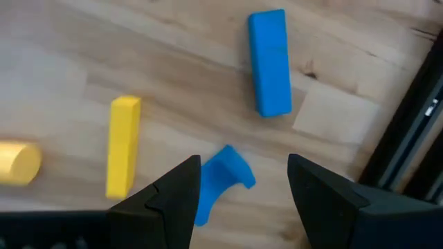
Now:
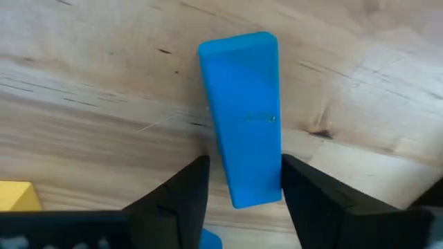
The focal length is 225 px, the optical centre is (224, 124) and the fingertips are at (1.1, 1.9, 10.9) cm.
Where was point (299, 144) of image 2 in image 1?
[298, 82]
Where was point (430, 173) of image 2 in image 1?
[384, 113]
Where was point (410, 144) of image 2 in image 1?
[365, 88]
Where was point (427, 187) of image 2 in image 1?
[384, 125]
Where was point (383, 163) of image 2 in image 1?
[352, 101]
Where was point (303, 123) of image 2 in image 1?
[299, 67]
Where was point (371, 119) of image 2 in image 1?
[338, 68]
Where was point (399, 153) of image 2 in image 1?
[360, 95]
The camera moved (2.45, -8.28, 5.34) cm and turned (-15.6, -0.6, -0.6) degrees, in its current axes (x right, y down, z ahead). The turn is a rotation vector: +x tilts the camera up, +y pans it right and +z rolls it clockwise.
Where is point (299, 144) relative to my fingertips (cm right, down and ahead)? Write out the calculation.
Match in image 1: (298, 82)
Lens distortion: small
Corrected for the turn = (298, 82) rotated by (15.6, 0.6, 0.6) degrees = (309, 14)
Parallax in y = 14 - 144 = -130 px
Pixels from centre = 14 - 124 = -110 px
Depth = (focal length × move down - pixels from centre × move ahead) / parallax = (225 × (-8.28) - (-110) × 5.34) / (-130) = (-1863 - (-587.4)) / (-130) = -1275.6 / (-130) = 9.8 cm
Right of the camera = (x - centre x) × depth / focal length = (299 - 224) × 9.8 / 225 = 3.3 cm
Down from the camera = (y - centre y) × depth / focal length = (144 - 124) × 9.8 / 225 = 0.9 cm
From the fingertips = (right, down, depth) - fingertips = (3.3, 0.9, 9.8) - (1.1, 1.9, 10.9) = (2.2, -1.0, -1.1) cm
Would closing now pinch that exact spot? maybe
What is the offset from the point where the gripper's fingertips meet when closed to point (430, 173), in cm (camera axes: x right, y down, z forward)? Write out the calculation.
Match in image 1: (384, 113)
Lens distortion: small
Corrected for the turn = (384, 113) rotated by (15.6, 0.6, 0.6) degrees = (396, 51)
Parallax in y = 51 - 173 = -122 px
Pixels from centre = 51 - 124 = -73 px
Depth = (focal length × move down - pixels from centre × move ahead) / parallax = (225 × (-8.28) - (-73) × 5.34) / (-122) = (-1863 - (-389.82)) / (-122) = -1473.18 / (-122) = 12.1 cm
Right of the camera = (x - centre x) × depth / focal length = (430 - 224) × 12.1 / 225 = 11.1 cm
Down from the camera = (y - centre y) × depth / focal length = (173 - 124) × 12.1 / 225 = 2.6 cm
From the fingertips = (right, down, depth) - fingertips = (11.1, 2.6, 12.1) - (1.1, 1.9, 10.9) = (10.0, 0.7, 1.2) cm
Would closing now pinch that exact spot? no
